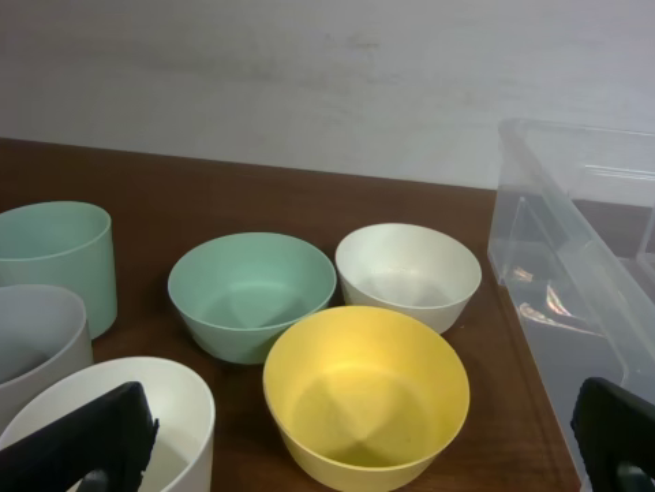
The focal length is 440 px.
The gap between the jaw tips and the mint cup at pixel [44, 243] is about thirty-two centimetres.
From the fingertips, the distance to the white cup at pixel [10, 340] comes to twenty-five centimetres.
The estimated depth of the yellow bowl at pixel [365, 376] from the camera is thirty-one centimetres.
